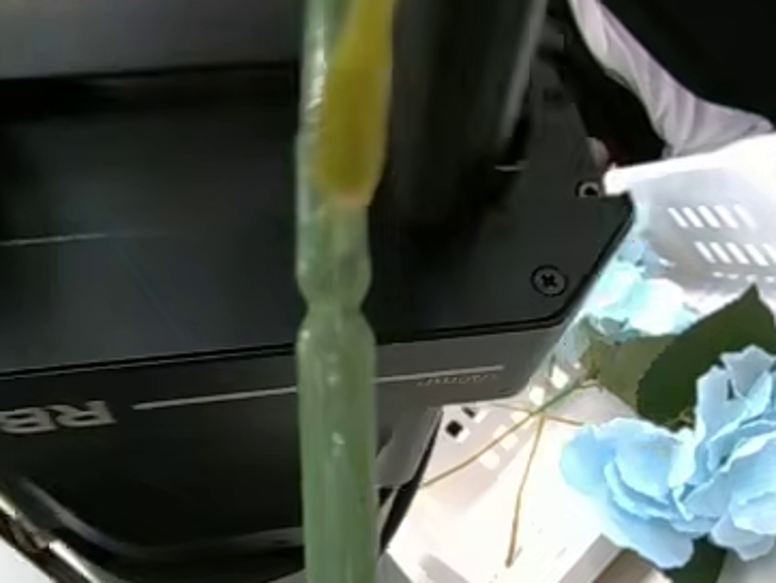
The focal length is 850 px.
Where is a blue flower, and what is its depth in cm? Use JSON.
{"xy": [755, 440], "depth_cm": 43.8}
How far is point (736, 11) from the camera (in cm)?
107.2
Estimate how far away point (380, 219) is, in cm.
10.9
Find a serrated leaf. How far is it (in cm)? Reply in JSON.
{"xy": [669, 389], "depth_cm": 48.6}
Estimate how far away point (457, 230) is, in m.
0.108
